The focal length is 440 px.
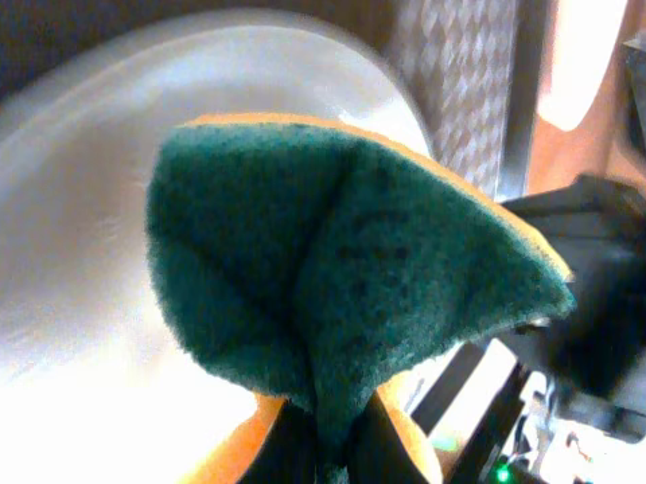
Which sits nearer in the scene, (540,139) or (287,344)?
(287,344)

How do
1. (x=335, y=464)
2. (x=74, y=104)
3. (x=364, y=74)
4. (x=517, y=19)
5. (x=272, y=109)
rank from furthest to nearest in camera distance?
(x=517, y=19) > (x=364, y=74) > (x=272, y=109) > (x=74, y=104) > (x=335, y=464)

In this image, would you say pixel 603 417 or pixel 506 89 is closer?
pixel 603 417

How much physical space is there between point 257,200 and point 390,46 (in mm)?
112

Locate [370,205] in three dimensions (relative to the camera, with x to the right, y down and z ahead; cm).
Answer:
(0.8, -0.6, 7.3)

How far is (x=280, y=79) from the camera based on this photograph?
125 millimetres

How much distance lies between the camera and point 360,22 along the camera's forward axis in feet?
0.47

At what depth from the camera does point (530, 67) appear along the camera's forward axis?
27.1 cm

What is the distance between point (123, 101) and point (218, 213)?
4.0 centimetres

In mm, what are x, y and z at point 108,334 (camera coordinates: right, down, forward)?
(-51, 22, 104)

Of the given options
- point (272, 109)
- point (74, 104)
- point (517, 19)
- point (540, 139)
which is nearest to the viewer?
point (74, 104)

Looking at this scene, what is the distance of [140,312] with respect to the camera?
109 mm

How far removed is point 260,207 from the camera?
75 millimetres

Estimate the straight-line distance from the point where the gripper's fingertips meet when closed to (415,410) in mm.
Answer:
193

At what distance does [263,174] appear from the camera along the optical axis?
0.241 ft

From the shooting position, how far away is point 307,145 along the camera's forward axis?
7.2 cm

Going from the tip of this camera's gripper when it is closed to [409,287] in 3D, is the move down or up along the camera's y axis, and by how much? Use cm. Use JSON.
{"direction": "up", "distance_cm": 2.6}

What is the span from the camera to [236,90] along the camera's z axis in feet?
0.38

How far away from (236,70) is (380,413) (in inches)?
3.50

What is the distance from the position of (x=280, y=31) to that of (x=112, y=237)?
0.07 m

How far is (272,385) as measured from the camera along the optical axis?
3.05 inches

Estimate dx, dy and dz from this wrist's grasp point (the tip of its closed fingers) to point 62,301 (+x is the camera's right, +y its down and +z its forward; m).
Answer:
(-0.058, -0.021, 0.000)

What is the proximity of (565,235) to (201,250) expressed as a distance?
0.444 ft

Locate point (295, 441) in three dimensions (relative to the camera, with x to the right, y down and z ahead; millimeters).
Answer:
(-4, 31, 67)

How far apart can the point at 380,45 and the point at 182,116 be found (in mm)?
83

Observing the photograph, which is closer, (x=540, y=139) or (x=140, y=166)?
(x=140, y=166)

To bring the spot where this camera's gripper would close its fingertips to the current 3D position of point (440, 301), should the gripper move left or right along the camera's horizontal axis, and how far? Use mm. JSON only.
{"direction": "right", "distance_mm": 18}
